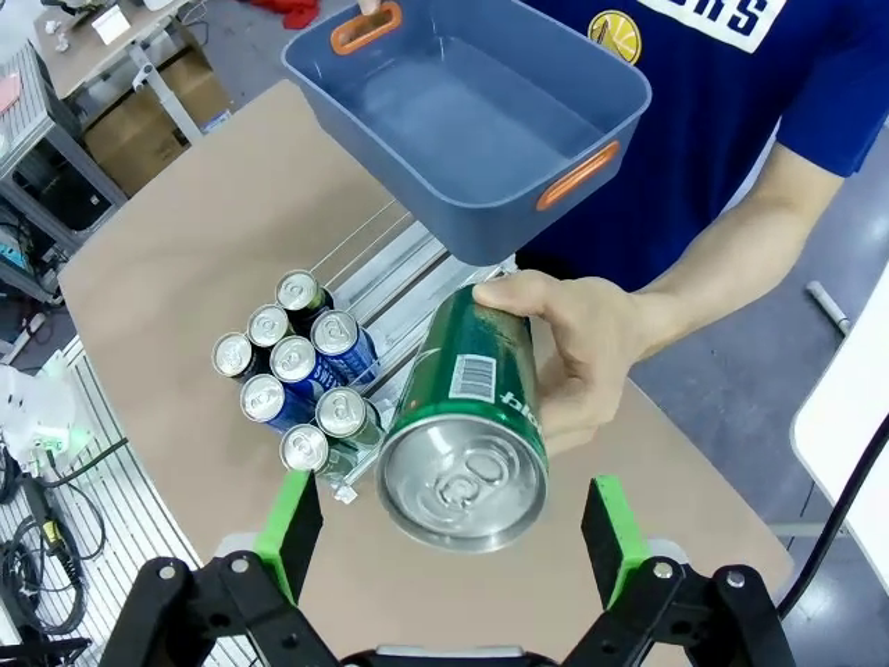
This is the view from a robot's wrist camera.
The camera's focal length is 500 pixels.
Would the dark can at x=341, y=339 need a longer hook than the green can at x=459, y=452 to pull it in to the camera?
yes

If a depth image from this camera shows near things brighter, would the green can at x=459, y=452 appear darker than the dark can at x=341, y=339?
no

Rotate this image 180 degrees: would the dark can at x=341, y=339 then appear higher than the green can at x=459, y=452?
no

